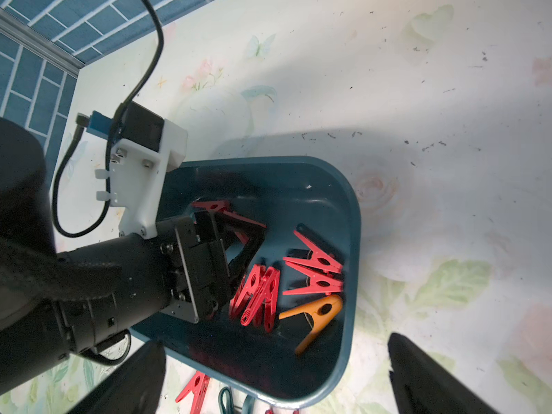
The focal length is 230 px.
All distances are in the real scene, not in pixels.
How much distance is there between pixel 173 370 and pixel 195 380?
48 millimetres

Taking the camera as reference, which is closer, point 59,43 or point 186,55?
point 186,55

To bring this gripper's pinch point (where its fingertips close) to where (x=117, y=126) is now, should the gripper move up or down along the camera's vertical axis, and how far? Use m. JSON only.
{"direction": "up", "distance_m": 0.101}

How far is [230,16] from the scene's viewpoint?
1.192ft

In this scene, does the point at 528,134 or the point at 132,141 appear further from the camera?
the point at 528,134

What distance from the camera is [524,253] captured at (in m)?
0.17

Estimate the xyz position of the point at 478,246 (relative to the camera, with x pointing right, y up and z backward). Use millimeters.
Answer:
(152, -28, -178)

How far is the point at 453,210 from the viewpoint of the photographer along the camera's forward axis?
0.19 m

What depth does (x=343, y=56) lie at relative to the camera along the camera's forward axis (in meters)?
0.26

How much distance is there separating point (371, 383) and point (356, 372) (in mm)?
12

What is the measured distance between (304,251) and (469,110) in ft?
0.59

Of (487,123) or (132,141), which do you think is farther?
(487,123)

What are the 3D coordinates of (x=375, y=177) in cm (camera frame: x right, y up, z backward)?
(9.2, 2.5, -22.0)

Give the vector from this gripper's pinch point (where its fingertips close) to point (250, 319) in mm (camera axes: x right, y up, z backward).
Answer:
(-22, -44, -120)

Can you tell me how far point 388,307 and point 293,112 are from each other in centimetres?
21.1

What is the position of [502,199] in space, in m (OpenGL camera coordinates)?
(0.169, 0.005, -0.178)

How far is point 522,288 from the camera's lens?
0.16 meters

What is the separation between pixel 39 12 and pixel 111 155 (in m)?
0.59

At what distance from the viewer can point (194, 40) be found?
0.39 meters

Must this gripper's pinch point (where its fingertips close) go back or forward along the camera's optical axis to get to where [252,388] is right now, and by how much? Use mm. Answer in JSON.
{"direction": "forward", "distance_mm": 67}

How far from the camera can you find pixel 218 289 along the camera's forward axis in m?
0.15

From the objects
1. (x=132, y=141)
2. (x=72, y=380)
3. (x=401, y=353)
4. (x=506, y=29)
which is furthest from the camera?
(x=72, y=380)

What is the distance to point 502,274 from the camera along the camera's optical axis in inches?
6.63

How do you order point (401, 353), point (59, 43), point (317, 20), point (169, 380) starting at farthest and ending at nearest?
point (59, 43) > point (317, 20) > point (169, 380) > point (401, 353)

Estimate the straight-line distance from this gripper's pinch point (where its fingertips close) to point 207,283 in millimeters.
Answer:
68

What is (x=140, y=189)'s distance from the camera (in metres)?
0.15

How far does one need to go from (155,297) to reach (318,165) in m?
0.14
